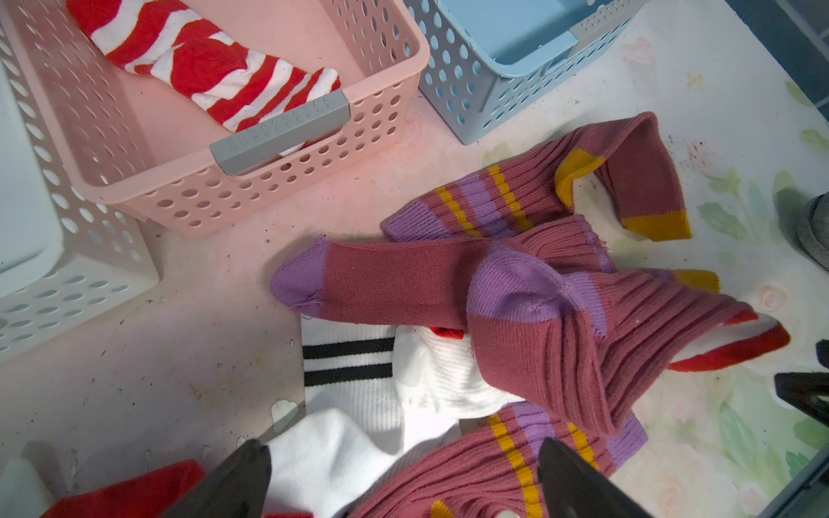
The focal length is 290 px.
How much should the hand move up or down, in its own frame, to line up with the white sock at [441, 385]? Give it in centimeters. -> For the arm to point straight at the white sock at [441, 385], its up/down shift in the gripper's frame is 6.4 cm down.
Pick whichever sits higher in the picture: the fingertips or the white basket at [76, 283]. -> In the picture, the white basket at [76, 283] appears higher than the fingertips.
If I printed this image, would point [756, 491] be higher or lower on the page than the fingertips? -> Point [756, 491] is lower in the image.
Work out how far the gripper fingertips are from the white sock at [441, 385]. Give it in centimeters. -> The separation between the fingertips and the white sock at [441, 385] measures 10.9 cm.
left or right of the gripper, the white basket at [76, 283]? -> The lateral correction needed for the white basket at [76, 283] is to the left.
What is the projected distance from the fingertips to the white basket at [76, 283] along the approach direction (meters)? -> Along the tool axis, the white basket at [76, 283] sits beyond the tool tip by 0.081 m.
